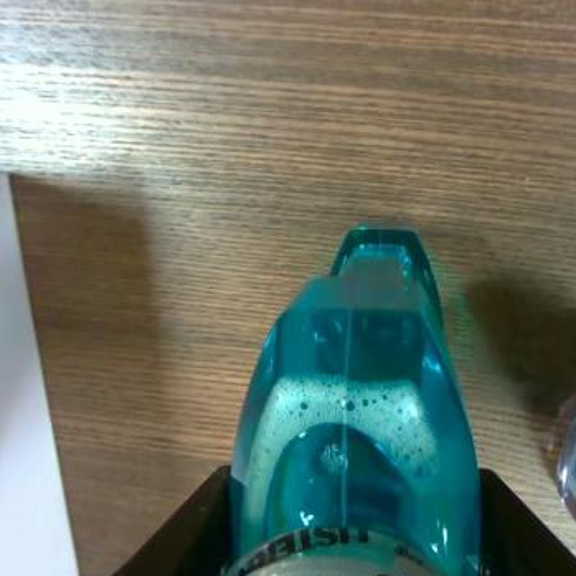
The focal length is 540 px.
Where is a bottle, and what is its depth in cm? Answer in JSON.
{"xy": [355, 464], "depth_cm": 7.0}
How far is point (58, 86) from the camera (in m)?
0.196
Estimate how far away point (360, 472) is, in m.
0.069
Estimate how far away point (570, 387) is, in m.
0.207
